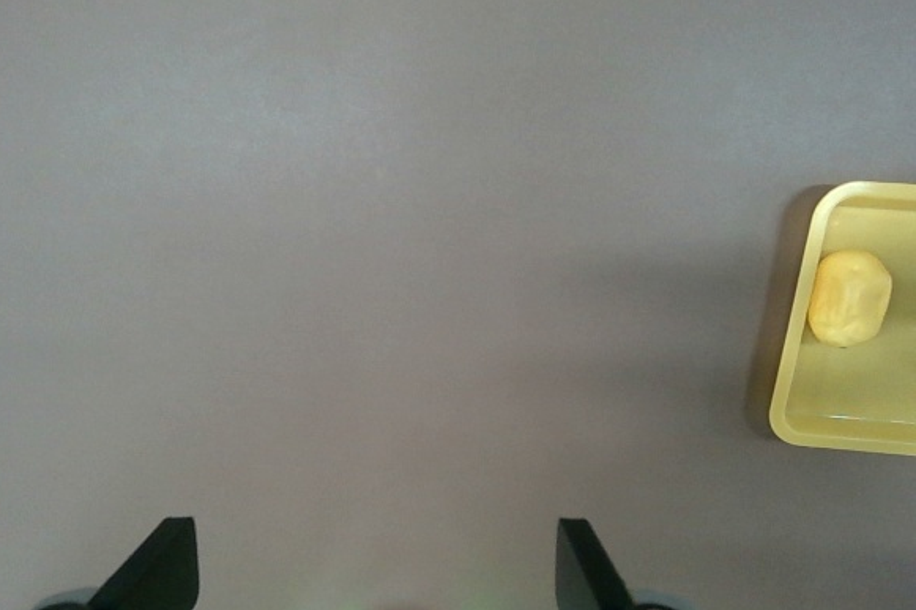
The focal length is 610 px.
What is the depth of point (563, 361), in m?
0.638
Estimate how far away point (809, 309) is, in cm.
59.2
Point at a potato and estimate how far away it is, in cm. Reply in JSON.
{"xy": [850, 297], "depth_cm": 56.4}
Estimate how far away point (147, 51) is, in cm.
60.4
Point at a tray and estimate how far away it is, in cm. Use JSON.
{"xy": [853, 415], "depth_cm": 62.7}
